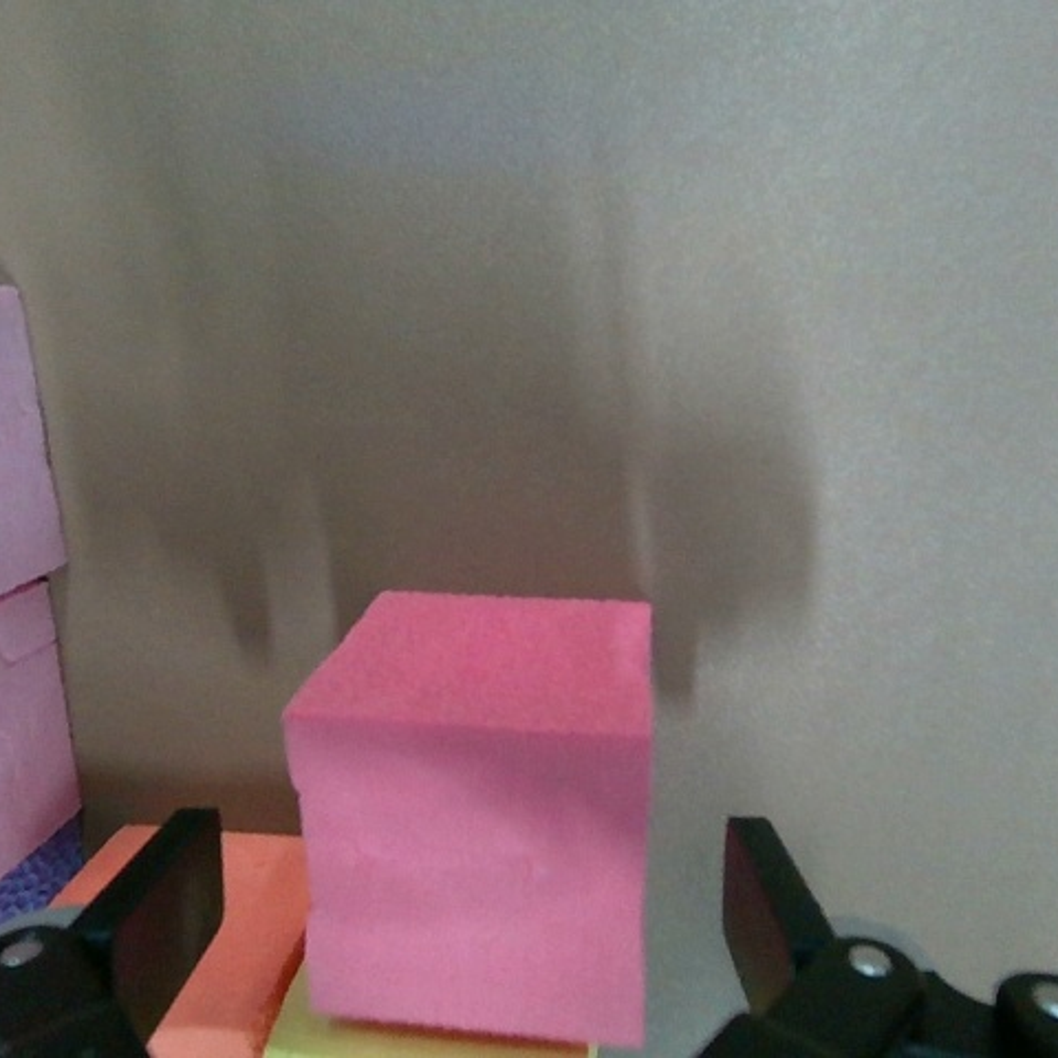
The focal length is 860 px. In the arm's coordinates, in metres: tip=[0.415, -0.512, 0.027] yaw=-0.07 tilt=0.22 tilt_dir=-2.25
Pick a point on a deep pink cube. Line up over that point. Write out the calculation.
Deep pink cube: at (474, 823)
Where the gripper would land: (475, 861)
Offset right in the image ≈ 0.005 m
Offset up in the image ≈ 0.024 m
Image right, in the arm's axes = (cos(yaw), sin(yaw)) = (cos(-0.07), sin(-0.07)) = (0.998, -0.070)
Image up, in the arm's axes = (-sin(yaw), cos(yaw)) = (0.070, 0.998)
Move = offset right × image right + offset up × image up = 0.005 × (0.998, -0.070) + 0.024 × (0.070, 0.998) = (0.007, 0.024) m
Goal = tip + move = (0.415, -0.512) + (0.007, 0.024) = (0.422, -0.488) m
Distance to move = √(0.007² + 0.024²) = 0.025 m
Lined up already (within 0.02 m)? 0.025 ≥ 0.02, so no
